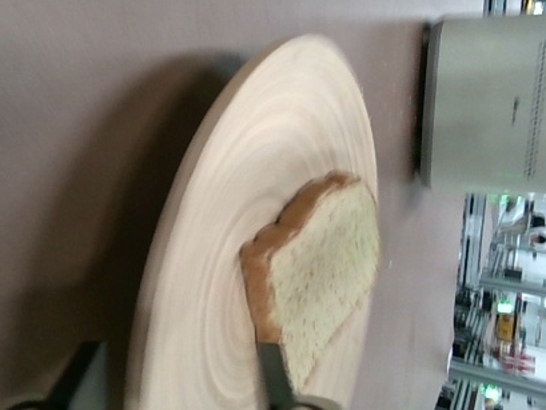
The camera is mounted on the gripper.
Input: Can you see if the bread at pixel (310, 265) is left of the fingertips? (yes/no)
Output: No
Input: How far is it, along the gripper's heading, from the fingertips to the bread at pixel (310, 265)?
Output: About 13.5 cm.
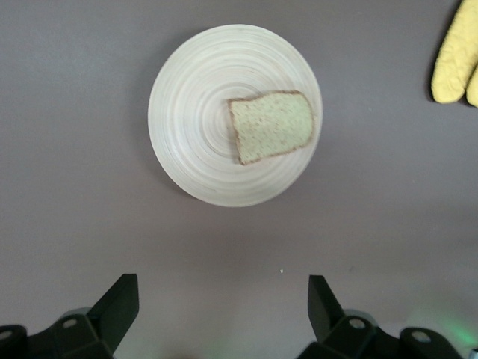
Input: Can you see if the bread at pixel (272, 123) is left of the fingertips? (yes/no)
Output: No
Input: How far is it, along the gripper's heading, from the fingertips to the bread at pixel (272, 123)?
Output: About 35.9 cm.
